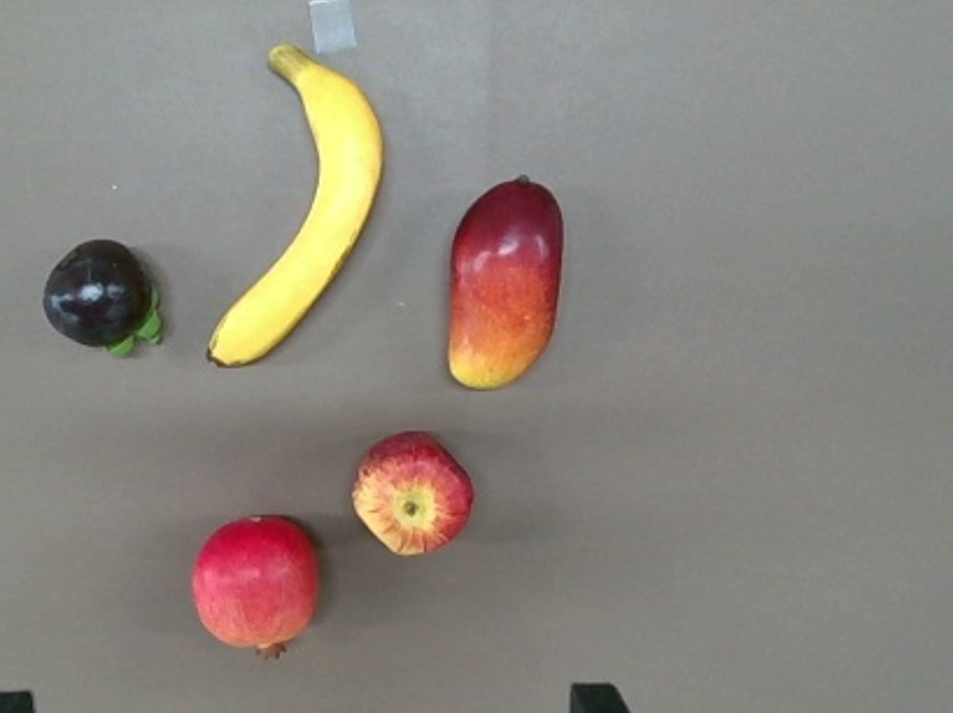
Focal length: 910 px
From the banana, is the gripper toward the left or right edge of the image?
right
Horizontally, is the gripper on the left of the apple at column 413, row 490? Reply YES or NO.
YES
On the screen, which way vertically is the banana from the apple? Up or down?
up
